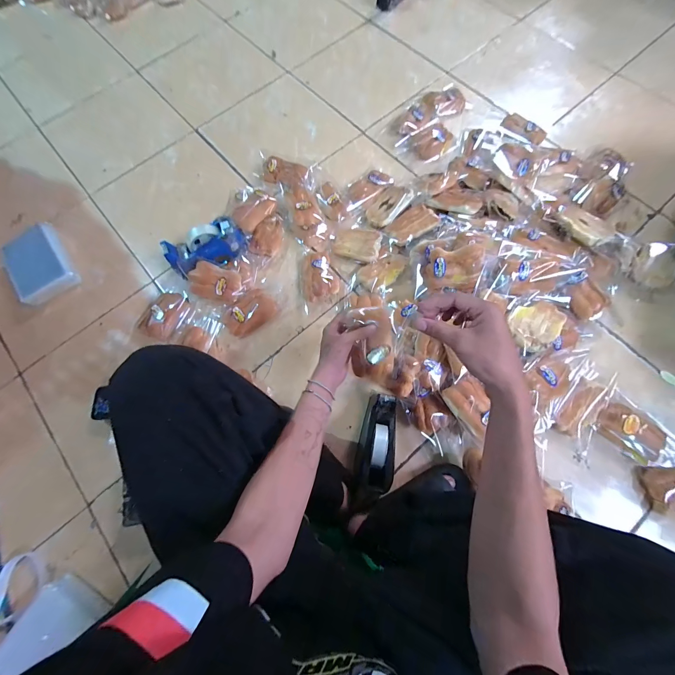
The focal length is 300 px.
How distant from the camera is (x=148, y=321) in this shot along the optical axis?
0.768 meters

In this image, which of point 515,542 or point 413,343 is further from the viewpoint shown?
point 413,343

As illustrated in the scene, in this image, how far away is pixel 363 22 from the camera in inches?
44.69

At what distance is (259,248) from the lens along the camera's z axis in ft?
2.737

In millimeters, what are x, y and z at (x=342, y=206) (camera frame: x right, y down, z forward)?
(14, -382, 867)

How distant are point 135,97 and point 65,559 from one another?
1.376m

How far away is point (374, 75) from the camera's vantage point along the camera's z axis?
107.0 centimetres

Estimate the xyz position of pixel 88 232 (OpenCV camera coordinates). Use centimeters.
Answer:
(-76.9, -32.6, 91.6)

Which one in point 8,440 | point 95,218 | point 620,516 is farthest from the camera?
point 95,218

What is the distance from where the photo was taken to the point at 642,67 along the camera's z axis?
1054 mm

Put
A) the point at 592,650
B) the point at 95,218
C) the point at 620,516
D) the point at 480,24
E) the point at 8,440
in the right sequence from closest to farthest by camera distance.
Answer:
1. the point at 592,650
2. the point at 620,516
3. the point at 8,440
4. the point at 95,218
5. the point at 480,24

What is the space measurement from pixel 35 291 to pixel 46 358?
0.204 m

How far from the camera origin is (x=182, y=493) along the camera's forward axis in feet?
1.154

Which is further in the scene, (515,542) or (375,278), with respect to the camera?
(375,278)

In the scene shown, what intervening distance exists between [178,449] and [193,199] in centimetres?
85.9

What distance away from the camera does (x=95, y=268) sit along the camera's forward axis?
87.8 centimetres

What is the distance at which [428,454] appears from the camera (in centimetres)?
68.0

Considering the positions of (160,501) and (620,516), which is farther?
(620,516)

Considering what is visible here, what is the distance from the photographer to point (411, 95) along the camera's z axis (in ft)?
3.339

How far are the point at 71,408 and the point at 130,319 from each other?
261mm

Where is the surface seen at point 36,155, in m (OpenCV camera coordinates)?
(-1.059, -0.642, 1.043)

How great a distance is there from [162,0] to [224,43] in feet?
1.439

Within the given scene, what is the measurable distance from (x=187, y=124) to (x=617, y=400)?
58.98 inches
